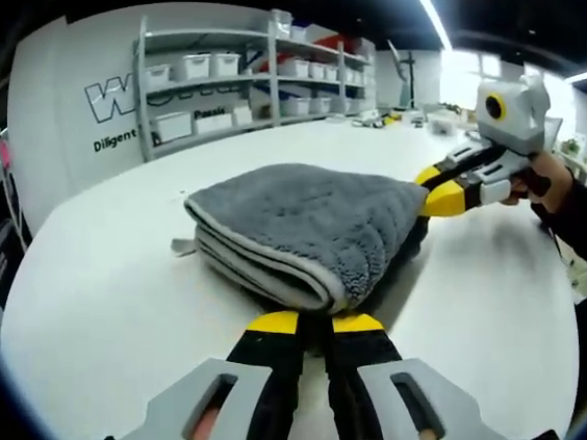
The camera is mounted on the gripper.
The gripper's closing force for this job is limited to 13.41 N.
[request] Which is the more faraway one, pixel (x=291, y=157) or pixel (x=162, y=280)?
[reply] pixel (x=291, y=157)
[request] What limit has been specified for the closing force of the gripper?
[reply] The closing force of the gripper is limited to 13.41 N.
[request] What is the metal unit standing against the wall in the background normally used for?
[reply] Storing items
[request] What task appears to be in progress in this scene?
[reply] Folding a towel
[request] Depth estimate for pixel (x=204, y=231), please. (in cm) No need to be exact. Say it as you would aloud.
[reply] seventeen centimetres
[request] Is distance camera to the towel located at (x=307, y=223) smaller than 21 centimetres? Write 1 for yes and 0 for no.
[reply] 1
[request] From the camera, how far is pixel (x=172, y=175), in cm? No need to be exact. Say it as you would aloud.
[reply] fifty-two centimetres
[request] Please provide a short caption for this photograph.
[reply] Two yellow-tipped grippers handle a folded grey towel on a white table.
